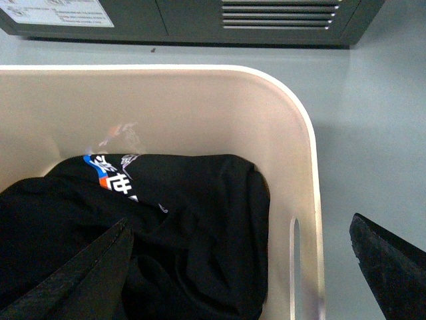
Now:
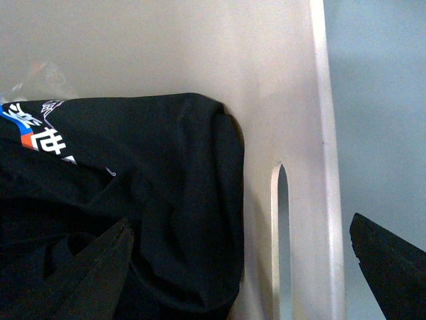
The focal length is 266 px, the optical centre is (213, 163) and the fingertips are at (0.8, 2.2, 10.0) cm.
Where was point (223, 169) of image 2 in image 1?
[254, 213]
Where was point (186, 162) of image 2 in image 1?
[227, 206]
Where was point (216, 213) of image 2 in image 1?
[249, 246]
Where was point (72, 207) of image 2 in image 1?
[137, 235]
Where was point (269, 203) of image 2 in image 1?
[288, 241]
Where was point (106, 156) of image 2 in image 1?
[162, 197]
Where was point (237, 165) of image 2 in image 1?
[265, 211]
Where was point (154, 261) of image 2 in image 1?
[199, 281]
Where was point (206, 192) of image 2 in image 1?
[241, 230]
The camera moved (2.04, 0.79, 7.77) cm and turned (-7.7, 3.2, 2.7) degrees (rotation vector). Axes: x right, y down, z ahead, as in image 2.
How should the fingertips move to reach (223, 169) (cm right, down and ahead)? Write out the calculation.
Same point in image 1: (254, 213)
Lens distortion: small
Corrected for the turn = (254, 213) rotated by (7.7, -3.2, -2.7) degrees = (240, 175)
Disparity in x = 240 - 223 = 17 px
Pixels from centre = 240 - 213 = 27 px
Depth = (focal length * move right - pixels from centre * move ahead) / disparity = (266 * 2.04 - 27 * 7.77) / 17 = (542.64 - 209.79) / 17 = 332.85 / 17 = 19.6 cm
Right of the camera = (x - centre x) * depth / focal length = (223 - 213) * 19.6 / 266 = 0.7 cm
Down from the camera = (y - centre y) * depth / focal length = (169 - 163) * 19.6 / 266 = 0.4 cm
From the fingertips = (right, down, depth) - fingertips = (0.7, 0.4, 19.6) - (0.8, 2.2, 10.0) = (-0.1, -1.8, 9.6) cm
If I closed now, would that point be between the fingertips? no
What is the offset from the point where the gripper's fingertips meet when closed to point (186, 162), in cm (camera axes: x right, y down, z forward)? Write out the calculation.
Same point in image 1: (227, 206)
Lens distortion: small
Corrected for the turn = (227, 206) rotated by (7.7, -3.2, -2.7) degrees = (213, 170)
Disparity in x = 213 - 186 = 27 px
Pixels from centre = 213 - 213 = 0 px
Depth = (focal length * move right - pixels from centre * move ahead) / disparity = (266 * 2.04 - 0 * 7.77) / 27 = (542.64 - 0) / 27 = 542.64 / 27 = 20.1 cm
Right of the camera = (x - centre x) * depth / focal length = (186 - 213) * 20.1 / 266 = -2.0 cm
Down from the camera = (y - centre y) * depth / focal length = (162 - 163) * 20.1 / 266 = -0.1 cm
From the fingertips = (right, down, depth) - fingertips = (-2.0, -0.1, 20.1) - (0.8, 2.2, 10.0) = (-2.8, -2.3, 10.1) cm
If I closed now, would that point be between the fingertips? no
